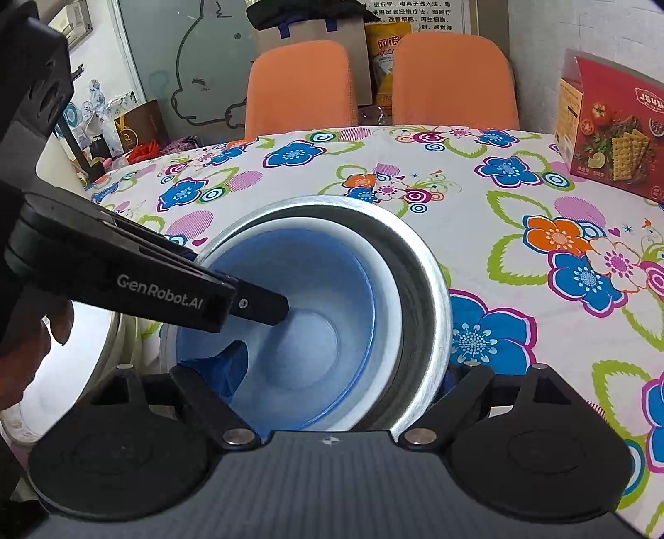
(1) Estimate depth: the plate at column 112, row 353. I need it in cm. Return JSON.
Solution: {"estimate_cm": 16.6}
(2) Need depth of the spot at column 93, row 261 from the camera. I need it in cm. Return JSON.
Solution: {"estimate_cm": 7.0}
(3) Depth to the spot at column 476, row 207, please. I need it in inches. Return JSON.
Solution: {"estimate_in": 10.8}
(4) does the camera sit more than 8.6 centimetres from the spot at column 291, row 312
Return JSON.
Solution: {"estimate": true}
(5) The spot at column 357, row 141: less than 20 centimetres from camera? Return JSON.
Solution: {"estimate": false}
